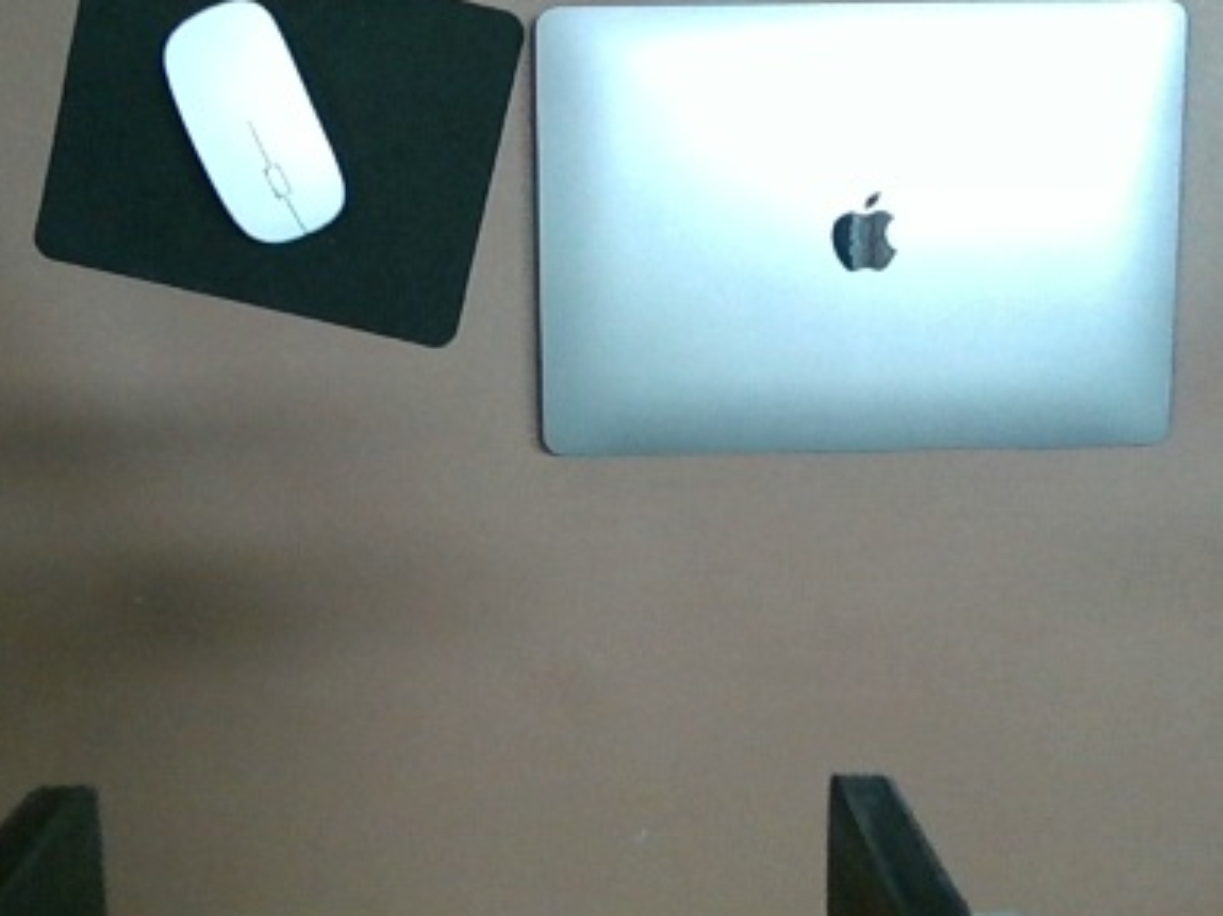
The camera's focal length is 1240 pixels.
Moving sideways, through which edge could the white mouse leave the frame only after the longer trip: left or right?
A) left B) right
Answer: B
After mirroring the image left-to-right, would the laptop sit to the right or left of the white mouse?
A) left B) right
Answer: A
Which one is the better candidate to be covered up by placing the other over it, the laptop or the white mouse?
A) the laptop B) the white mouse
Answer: B
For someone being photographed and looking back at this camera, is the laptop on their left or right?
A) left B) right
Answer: A
